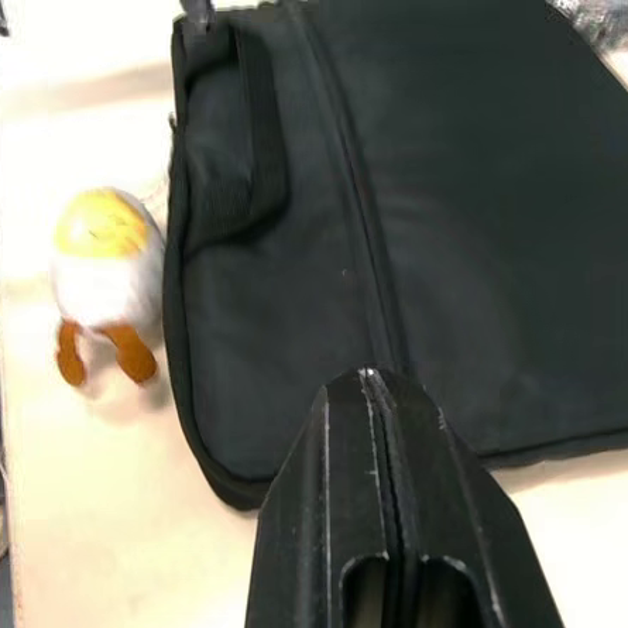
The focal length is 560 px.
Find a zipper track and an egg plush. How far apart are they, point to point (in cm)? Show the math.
Zipper track: pixel (367, 243), depth ≈ 24.8 cm
Egg plush: pixel (107, 261), depth ≈ 23.8 cm
Difference across the image ≈ 11.3 cm
Depth difference = 24.8 - 23.8 = 1.0 cm
Total distance = sqrt(difference across the image^2 + depth difference^2) = sqrt(11.3^2 + 1.0^2) = 11.3 cm
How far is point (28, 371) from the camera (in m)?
0.25
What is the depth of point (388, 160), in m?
0.28
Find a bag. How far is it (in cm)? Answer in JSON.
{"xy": [424, 191], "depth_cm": 26.7}
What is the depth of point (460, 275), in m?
0.24
